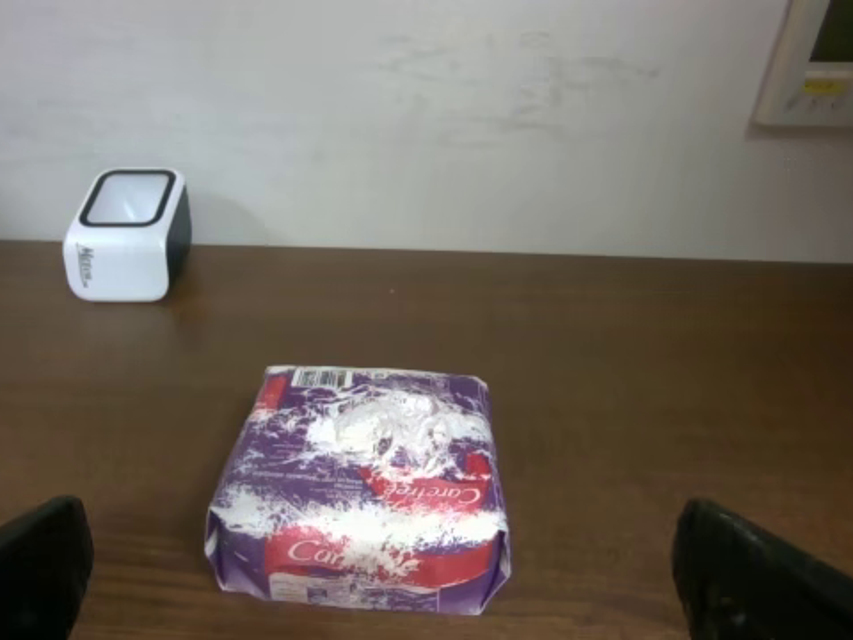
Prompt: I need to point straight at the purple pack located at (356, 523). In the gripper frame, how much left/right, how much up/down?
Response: 0.8 cm to the left, 10.6 cm down

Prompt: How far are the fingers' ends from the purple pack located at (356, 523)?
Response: 15.4 cm

